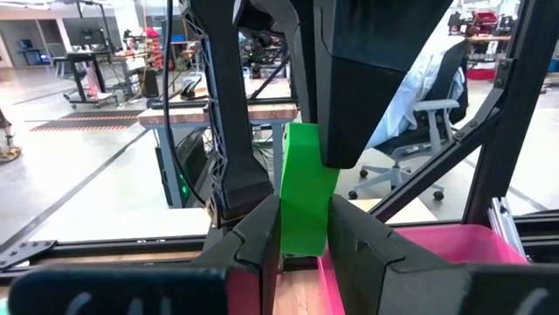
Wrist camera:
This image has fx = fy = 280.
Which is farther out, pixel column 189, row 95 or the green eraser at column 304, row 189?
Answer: pixel column 189, row 95
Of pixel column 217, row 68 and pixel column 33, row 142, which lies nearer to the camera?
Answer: pixel column 217, row 68
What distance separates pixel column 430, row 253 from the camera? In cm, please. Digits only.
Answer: 6.5
